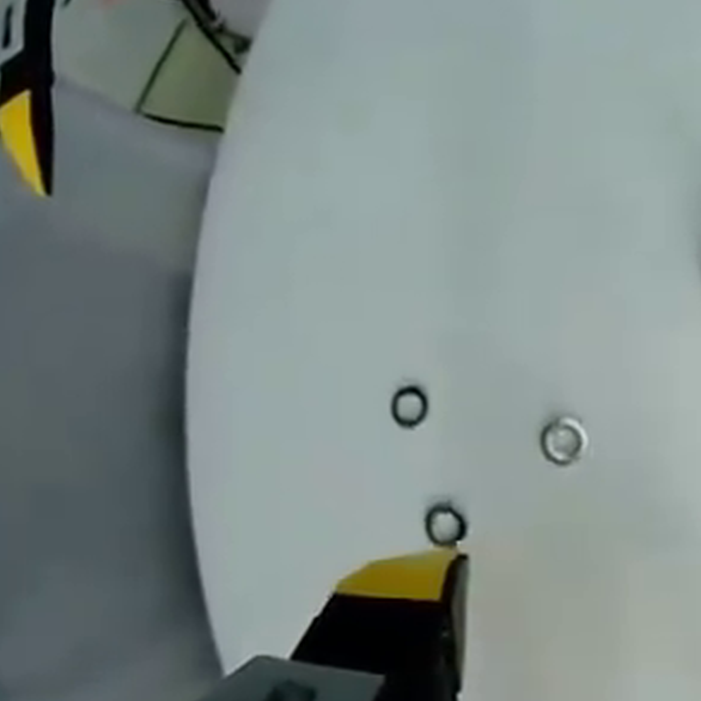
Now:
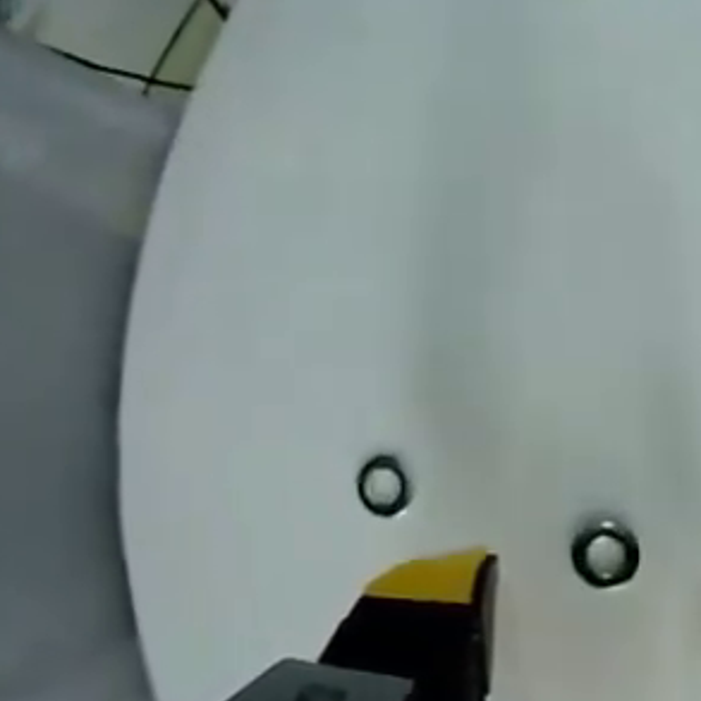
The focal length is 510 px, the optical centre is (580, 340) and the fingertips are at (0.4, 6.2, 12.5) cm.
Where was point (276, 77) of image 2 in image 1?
[296, 123]
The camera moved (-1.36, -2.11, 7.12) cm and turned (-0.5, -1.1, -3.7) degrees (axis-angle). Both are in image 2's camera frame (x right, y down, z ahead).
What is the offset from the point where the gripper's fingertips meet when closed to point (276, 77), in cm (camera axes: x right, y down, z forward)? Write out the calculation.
Same point in image 1: (296, 123)
Lens distortion: too large to triangulate
Estimated depth ≈ 19.7 cm
Right of the camera ≈ -15.3 cm
Down from the camera ≈ -13.2 cm
Offset = (right, down, depth) − fingertips = (-15.3, -13.2, 19.7) − (0.4, 6.2, 12.5) = (-15.7, -19.4, 7.2) cm
Between the fingers? no
